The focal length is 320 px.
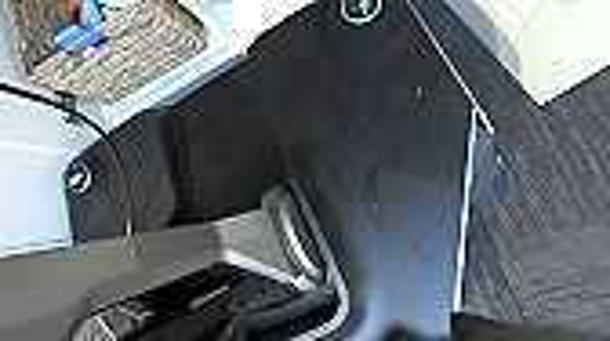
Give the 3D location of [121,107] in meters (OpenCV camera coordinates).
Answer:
(-0.429, -0.164, 0.778)

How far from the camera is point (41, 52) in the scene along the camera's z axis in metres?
0.669

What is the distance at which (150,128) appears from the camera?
537mm

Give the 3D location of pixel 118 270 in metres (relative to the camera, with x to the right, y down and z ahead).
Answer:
(-0.092, 0.050, 0.164)

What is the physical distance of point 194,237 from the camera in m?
0.229

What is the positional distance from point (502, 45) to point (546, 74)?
0.274ft

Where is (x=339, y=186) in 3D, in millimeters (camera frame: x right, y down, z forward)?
(56, 17, 408)

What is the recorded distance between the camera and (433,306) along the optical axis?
352 mm

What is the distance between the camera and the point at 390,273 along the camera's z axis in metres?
0.372

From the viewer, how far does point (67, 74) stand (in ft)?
2.064

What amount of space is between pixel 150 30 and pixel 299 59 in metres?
0.333

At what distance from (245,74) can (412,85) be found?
11.02 inches

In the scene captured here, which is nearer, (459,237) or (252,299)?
(252,299)

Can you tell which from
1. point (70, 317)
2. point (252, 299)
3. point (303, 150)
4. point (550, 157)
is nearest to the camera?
point (70, 317)

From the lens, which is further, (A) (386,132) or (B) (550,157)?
(B) (550,157)

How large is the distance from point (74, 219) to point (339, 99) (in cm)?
50.5

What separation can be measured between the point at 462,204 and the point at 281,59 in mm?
315

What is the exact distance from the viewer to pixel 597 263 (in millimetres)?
561

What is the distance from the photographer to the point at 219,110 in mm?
541

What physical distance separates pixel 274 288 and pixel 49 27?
79.9 cm

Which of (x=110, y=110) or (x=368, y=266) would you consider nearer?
(x=368, y=266)

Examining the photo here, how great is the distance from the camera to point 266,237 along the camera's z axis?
308mm

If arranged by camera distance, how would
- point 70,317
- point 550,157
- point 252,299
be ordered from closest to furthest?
1. point 70,317
2. point 252,299
3. point 550,157
